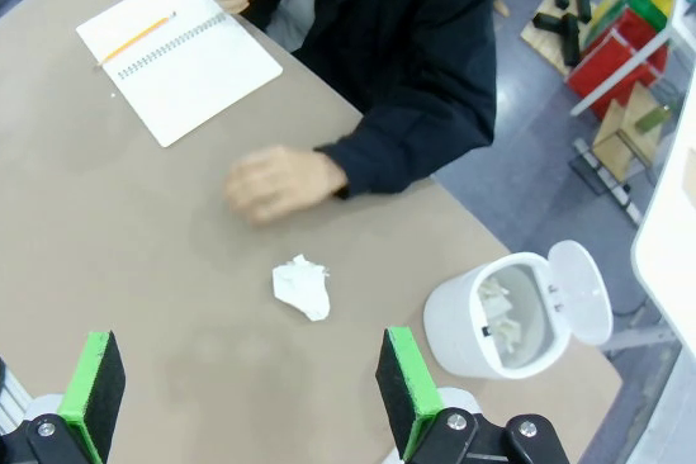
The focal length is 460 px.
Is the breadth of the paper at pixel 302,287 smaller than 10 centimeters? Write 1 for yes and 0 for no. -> 1
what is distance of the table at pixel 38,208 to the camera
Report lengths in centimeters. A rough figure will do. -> 57 centimeters
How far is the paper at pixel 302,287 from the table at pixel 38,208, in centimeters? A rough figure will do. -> 37 centimeters
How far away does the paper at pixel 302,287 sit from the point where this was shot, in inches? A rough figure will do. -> 22 inches
